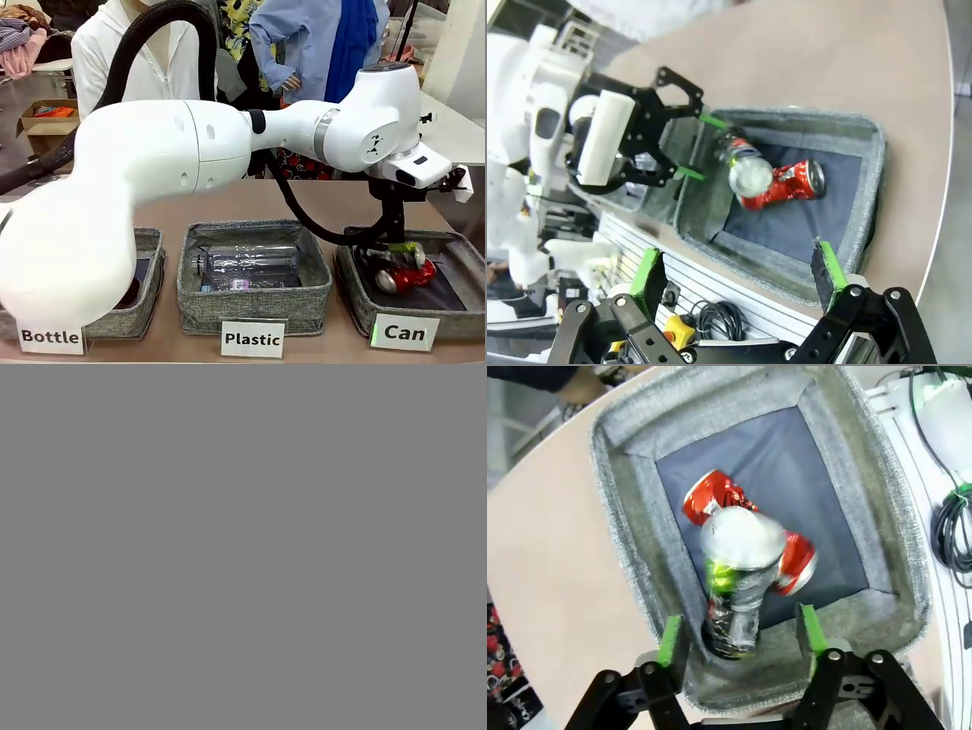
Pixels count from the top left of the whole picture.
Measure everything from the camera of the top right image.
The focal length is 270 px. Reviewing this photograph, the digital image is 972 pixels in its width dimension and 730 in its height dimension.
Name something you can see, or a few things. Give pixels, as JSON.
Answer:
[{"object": "basket", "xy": [865, 191]}]

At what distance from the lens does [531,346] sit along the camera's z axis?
2.328 meters

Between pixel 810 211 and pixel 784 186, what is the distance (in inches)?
2.13

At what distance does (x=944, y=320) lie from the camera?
816 millimetres

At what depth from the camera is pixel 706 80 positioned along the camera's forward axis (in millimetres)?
596

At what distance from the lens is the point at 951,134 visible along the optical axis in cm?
27.0

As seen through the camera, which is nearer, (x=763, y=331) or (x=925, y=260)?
(x=925, y=260)

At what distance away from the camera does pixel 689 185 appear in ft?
1.471

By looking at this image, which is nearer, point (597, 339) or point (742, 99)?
point (597, 339)

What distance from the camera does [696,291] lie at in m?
0.685

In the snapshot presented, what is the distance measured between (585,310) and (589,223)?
2854 mm

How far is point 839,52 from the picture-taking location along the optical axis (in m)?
0.394

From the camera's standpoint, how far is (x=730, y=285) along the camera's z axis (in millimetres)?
616

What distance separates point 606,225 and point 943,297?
4.806ft

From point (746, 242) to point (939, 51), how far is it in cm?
43.2

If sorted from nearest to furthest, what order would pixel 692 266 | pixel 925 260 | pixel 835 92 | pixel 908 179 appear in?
pixel 925 260
pixel 908 179
pixel 835 92
pixel 692 266

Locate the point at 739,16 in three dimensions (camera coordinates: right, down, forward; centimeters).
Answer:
(2.3, -40.8, 57.0)

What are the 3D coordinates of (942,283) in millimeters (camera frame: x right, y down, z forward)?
(900, 410, 868)
